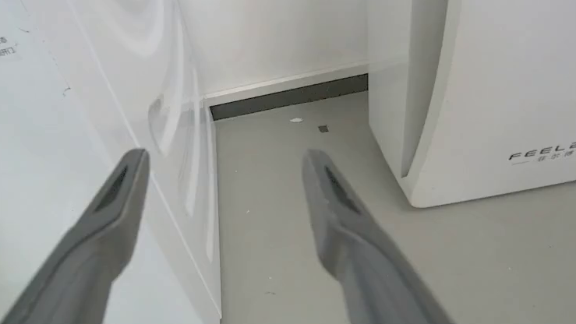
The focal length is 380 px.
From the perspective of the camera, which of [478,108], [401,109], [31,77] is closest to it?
[31,77]

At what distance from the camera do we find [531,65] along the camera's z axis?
445mm

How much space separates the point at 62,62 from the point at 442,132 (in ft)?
1.43

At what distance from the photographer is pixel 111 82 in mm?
268

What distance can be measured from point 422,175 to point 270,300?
27.3cm

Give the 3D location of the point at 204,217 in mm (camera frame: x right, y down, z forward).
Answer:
(-116, 78, 528)

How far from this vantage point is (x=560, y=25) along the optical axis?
1.359 feet

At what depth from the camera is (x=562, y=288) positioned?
0.53 m

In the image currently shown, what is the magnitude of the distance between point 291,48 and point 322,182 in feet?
2.35

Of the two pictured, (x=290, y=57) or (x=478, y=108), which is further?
(x=290, y=57)

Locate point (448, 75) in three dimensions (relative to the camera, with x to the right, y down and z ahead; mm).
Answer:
(170, -93, 441)

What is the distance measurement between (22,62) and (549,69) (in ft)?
1.65

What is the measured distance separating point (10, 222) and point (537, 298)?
1.933 feet

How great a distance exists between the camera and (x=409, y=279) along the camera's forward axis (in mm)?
78

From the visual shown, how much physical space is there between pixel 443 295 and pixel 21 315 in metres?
0.56

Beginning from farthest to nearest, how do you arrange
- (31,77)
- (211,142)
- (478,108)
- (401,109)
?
1. (211,142)
2. (401,109)
3. (478,108)
4. (31,77)

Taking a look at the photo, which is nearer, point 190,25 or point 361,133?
point 190,25

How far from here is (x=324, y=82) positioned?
0.83m

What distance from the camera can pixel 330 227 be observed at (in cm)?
9.2

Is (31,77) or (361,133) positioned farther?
(361,133)

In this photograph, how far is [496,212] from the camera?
0.62 m

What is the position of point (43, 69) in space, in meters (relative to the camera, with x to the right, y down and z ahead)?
(-0.135, -0.051, 0.190)

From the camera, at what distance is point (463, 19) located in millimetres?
392
